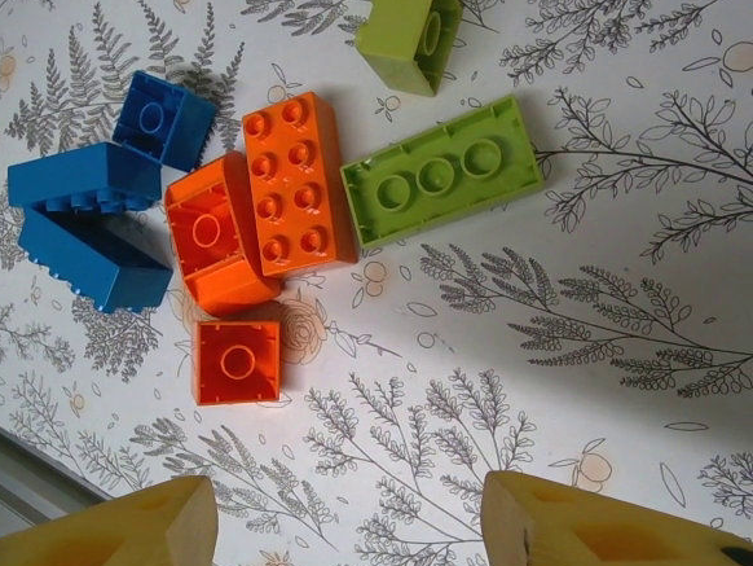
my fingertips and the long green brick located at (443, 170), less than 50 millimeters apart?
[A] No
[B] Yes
[A] No
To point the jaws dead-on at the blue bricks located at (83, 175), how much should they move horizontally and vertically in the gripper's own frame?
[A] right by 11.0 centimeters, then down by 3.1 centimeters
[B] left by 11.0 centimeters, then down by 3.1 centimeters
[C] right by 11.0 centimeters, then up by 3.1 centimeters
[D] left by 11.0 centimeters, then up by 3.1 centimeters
[D] left by 11.0 centimeters, then up by 3.1 centimeters
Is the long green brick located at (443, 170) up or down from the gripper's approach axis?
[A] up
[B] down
[A] up
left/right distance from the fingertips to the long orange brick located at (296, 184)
left by 1.7 centimeters
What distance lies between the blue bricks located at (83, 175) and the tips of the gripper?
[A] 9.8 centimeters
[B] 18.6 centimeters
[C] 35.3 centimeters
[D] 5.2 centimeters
[B] 18.6 centimeters
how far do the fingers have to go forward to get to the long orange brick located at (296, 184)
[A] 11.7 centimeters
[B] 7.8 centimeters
[A] 11.7 centimeters
